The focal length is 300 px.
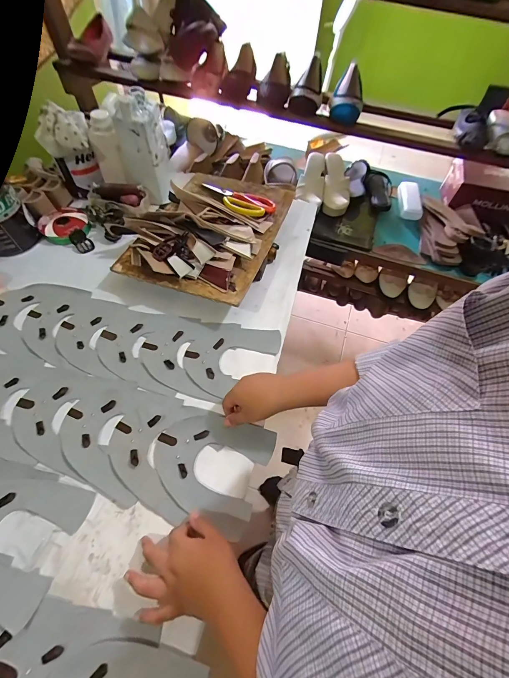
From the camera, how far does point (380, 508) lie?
17.4 cm

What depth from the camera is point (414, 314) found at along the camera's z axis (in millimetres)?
1236

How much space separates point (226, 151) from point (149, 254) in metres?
0.722

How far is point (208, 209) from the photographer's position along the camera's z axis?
629mm

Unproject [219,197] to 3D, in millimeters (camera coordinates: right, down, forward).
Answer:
(-81, -327, 702)

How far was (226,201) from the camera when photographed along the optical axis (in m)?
0.651

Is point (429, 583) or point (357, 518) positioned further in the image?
point (357, 518)

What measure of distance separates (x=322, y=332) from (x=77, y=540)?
49.71 inches

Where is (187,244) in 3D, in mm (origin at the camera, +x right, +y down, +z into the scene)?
(-123, -174, 557)

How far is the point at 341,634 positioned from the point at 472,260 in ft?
3.380

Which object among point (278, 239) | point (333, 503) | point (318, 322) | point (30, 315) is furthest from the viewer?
point (318, 322)

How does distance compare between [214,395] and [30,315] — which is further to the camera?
[30,315]

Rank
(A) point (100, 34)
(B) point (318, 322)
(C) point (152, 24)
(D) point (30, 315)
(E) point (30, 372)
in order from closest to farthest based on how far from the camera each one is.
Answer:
(E) point (30, 372), (D) point (30, 315), (C) point (152, 24), (A) point (100, 34), (B) point (318, 322)

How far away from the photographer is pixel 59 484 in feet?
1.393

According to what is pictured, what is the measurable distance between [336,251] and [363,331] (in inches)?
26.47

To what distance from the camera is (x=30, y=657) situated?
0.336 m

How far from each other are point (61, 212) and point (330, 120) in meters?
0.687

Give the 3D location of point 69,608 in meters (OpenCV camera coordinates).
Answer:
(-0.220, 0.321, 0.360)

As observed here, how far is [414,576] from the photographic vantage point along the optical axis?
138 millimetres

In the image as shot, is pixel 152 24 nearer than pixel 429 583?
No

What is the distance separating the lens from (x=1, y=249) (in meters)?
0.614

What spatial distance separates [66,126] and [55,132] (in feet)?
0.086

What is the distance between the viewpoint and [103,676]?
1.091 feet
